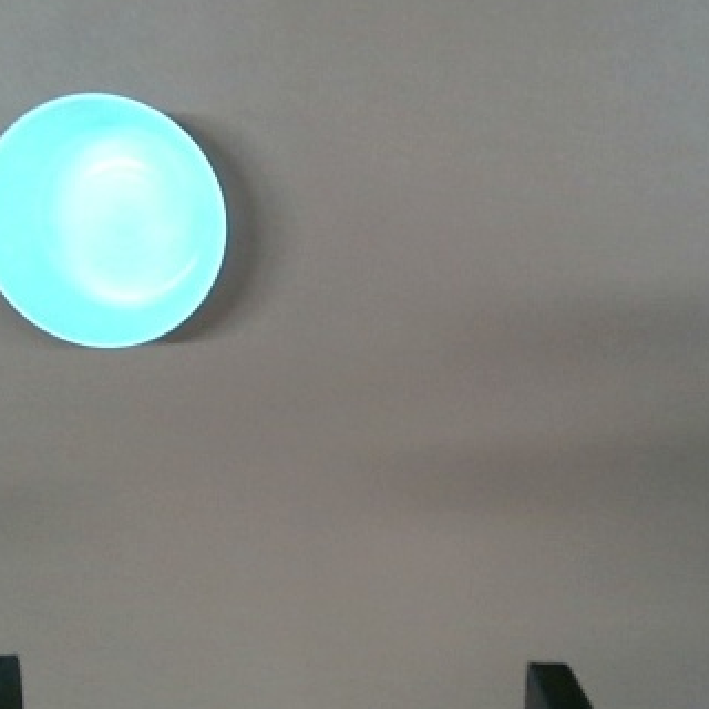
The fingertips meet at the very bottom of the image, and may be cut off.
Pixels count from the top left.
* **the blue bowl at [98, 216] left/right of gripper:** left
* **the blue bowl at [98, 216] forward offset from fingertips along the gripper's axis (mm):** 290
